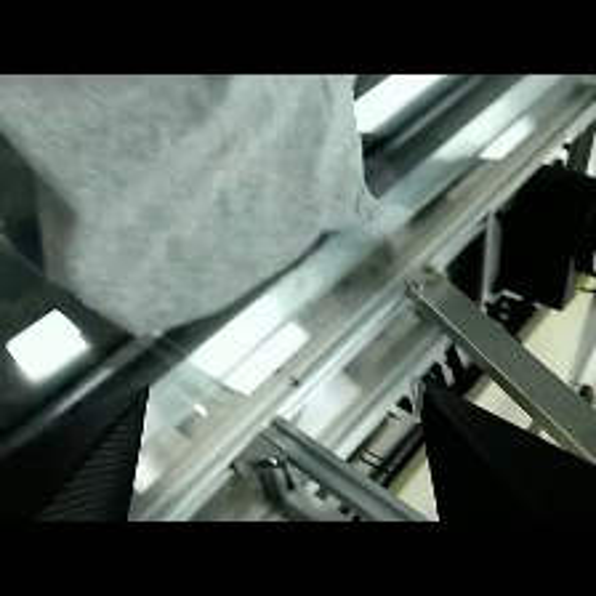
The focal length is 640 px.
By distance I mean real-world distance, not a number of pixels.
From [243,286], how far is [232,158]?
81 millimetres

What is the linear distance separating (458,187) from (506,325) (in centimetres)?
25.8

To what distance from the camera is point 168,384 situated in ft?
1.243

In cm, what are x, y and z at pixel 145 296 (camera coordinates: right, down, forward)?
(-7.0, -0.6, 33.5)

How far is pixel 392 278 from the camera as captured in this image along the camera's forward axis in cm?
53.5

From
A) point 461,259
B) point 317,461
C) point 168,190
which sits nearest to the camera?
point 168,190

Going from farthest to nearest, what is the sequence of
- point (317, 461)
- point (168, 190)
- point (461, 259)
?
point (461, 259) → point (317, 461) → point (168, 190)

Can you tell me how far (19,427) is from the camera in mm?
317

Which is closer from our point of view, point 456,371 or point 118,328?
point 118,328

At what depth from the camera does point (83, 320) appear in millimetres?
318

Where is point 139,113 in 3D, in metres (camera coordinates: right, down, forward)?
(-0.062, -0.088, 0.287)

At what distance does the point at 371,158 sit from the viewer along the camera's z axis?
466 mm

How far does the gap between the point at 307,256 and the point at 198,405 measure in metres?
0.123

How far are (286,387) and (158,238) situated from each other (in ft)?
0.633

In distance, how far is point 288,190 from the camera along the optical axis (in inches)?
14.64

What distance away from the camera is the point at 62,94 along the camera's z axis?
0.846ft

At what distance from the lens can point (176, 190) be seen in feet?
1.052

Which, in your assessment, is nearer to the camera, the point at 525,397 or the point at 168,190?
the point at 168,190

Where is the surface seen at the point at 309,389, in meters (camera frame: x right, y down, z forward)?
(0.024, 0.062, 0.483)

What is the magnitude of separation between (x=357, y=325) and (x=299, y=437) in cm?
11.1

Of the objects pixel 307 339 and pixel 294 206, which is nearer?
pixel 294 206

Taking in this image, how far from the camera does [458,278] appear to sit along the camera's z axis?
2.059 feet

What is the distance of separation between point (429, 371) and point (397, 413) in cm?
5.7
